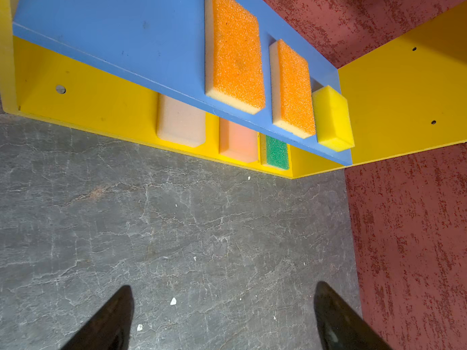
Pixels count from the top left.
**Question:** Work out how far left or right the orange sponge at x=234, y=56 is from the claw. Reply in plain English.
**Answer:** Estimate: 1.4 cm right.

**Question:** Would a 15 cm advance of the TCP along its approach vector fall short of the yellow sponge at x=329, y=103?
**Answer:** yes

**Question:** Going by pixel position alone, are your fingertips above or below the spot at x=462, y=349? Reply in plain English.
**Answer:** The fingertips appear above the spot at x=462, y=349 in the picture.

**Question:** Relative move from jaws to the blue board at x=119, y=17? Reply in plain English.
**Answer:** The blue board at x=119, y=17 is 8.3 cm left, 10.6 cm up and 15.8 cm forward.

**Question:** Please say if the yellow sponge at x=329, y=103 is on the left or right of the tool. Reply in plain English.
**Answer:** Should be right.

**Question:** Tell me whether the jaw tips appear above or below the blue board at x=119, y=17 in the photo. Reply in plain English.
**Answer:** The jaw tips appear below the blue board at x=119, y=17 in the photo.

